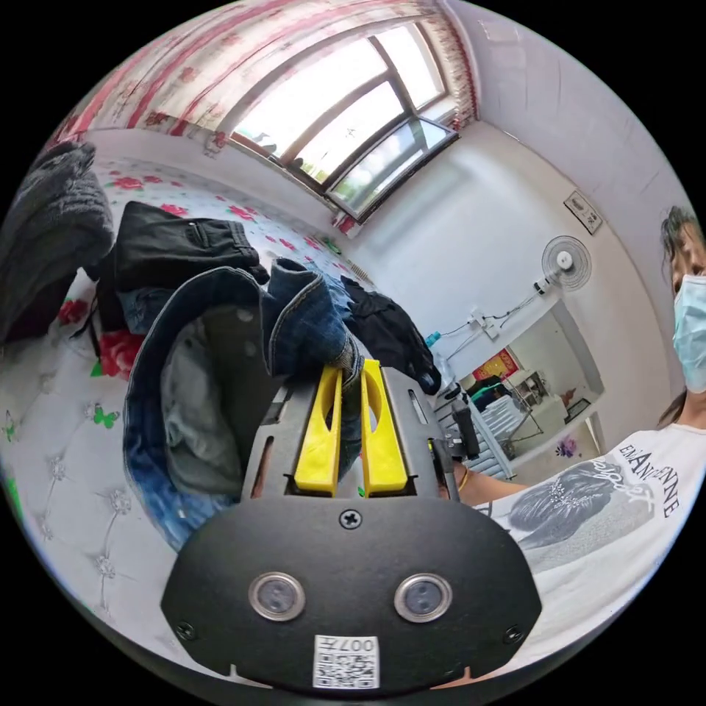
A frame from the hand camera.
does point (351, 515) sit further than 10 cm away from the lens No
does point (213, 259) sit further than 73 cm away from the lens No
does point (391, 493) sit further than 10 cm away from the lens No
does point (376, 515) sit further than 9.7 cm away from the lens No
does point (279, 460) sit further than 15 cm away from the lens No
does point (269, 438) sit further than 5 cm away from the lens Yes
